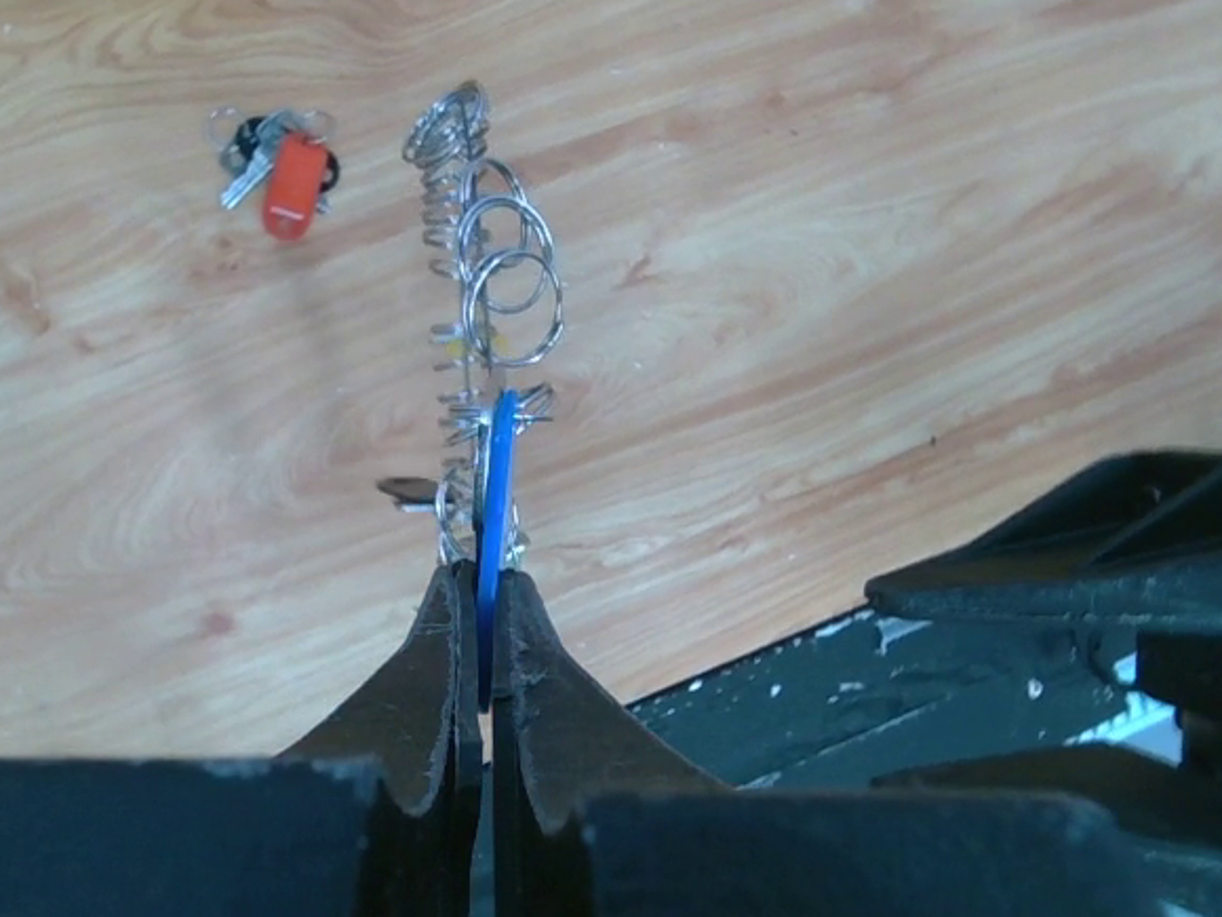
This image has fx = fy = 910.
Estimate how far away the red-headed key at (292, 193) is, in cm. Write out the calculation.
Physical size ≈ 4.7 cm
Opposite edges: (278, 239), (309, 138)
Apparent size = √((309 - 278)² + (239 - 138)²) = 106 px
Depth = focal length · physical size / apparent size = 910 · 4.7 / 106 = 40.3 cm
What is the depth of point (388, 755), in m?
0.075
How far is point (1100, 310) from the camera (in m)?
0.487
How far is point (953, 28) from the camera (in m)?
0.460
